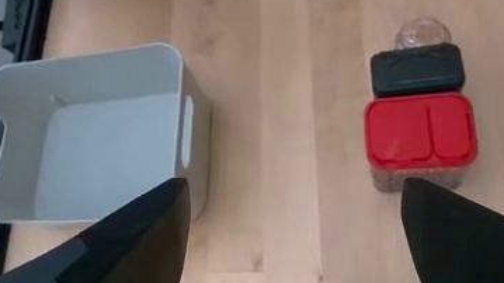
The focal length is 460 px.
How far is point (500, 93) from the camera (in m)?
0.354
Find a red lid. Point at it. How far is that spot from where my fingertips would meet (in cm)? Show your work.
Where the fingertips would meet: at (297, 204), depth ≈ 11.0 cm
Red lid: at (421, 126), depth ≈ 28.1 cm
Ahead = object depth - fingertip depth = 28.1 - 11.0 = 17.1 cm
Right of the fingertips ≈ 9.3 cm
Down from the fingertips ≈ -1.8 cm
Distance = √(ahead² + right² + down²) = √(17.1² + 9.3² + (-1.8)²) = 19.5 cm
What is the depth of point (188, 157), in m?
0.355
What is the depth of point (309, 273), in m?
0.347
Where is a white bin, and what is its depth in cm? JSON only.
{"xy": [93, 121], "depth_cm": 44.9}
